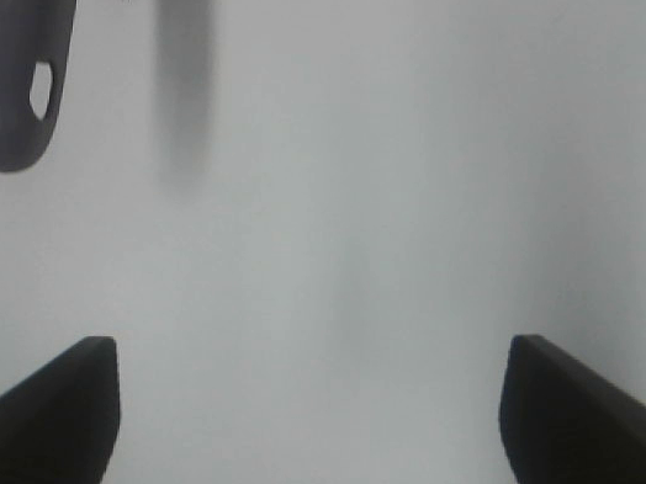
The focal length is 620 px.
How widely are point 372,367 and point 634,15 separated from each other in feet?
0.84

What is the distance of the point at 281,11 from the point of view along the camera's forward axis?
353mm

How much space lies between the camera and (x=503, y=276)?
0.35 meters

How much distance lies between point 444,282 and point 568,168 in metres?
0.10

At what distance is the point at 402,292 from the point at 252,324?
0.09 meters

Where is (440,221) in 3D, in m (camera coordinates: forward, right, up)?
(0.348, 0.066, 0.012)

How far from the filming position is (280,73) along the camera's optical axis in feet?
1.15

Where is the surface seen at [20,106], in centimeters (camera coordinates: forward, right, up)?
(20.1, -9.9, 4.5)

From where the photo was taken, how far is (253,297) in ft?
1.11

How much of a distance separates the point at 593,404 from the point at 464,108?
11.17 inches

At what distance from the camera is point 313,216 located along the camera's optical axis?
1.130ft

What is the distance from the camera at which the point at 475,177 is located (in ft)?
1.15

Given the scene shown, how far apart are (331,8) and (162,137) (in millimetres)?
123

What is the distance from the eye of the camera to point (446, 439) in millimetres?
339

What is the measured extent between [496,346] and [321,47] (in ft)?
0.64

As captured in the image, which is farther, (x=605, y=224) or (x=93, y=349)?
(x=605, y=224)

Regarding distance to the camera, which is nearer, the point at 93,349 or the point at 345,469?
the point at 93,349

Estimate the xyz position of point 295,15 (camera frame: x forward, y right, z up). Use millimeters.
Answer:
(353, -16, 131)

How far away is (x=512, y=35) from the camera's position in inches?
14.14

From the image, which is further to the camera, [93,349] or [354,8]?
[354,8]

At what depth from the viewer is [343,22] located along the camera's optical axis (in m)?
0.35
